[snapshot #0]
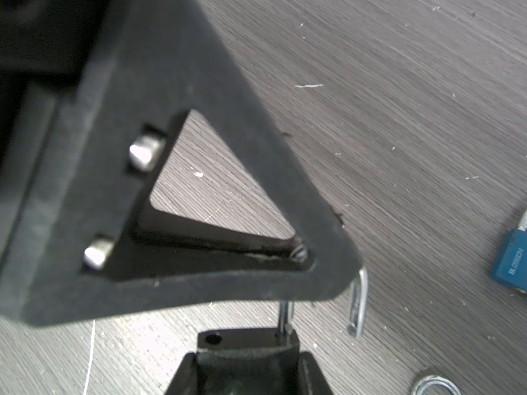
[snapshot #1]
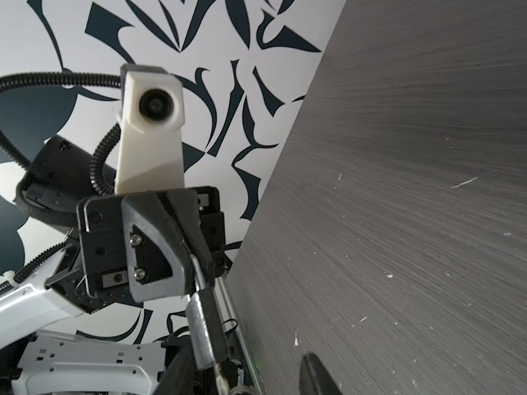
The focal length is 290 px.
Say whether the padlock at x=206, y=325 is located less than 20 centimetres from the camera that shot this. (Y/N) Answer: Y
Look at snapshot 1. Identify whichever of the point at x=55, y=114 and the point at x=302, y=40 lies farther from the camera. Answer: The point at x=302, y=40
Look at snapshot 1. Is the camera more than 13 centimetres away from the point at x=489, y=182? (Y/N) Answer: Y
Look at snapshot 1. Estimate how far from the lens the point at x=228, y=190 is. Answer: 74.5 centimetres
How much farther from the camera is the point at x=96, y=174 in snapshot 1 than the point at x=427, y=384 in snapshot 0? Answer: 3.2 centimetres
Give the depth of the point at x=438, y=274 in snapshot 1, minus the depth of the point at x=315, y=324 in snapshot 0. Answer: 7.8 centimetres
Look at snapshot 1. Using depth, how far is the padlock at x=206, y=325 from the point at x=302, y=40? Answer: 71.8 centimetres
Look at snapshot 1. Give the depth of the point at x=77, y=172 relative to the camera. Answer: 23.1 centimetres
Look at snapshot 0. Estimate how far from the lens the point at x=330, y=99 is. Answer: 24.5 centimetres
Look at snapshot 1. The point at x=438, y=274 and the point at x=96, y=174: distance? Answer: 32.4 centimetres
